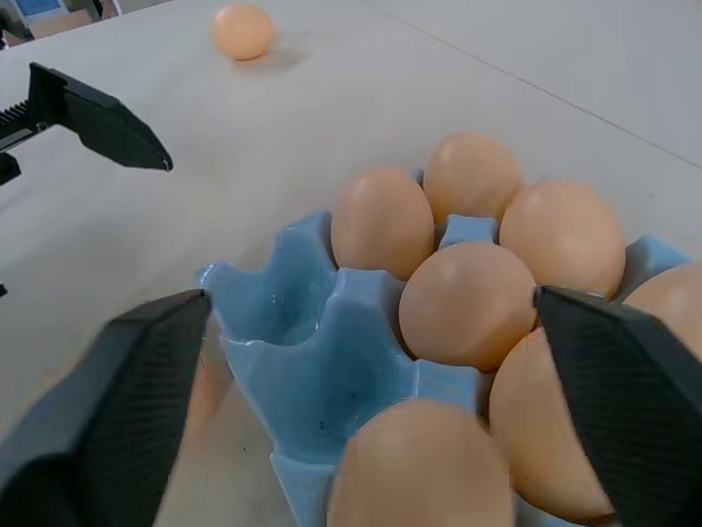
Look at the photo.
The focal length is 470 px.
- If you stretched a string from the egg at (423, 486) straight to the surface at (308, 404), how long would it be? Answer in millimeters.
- 59 millimeters
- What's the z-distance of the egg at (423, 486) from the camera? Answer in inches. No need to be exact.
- 4 inches
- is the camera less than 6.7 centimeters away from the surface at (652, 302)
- no
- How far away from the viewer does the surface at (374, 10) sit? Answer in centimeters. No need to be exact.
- 44 centimeters
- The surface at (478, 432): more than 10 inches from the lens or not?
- no
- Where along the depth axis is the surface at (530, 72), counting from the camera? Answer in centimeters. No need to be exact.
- 31 centimeters
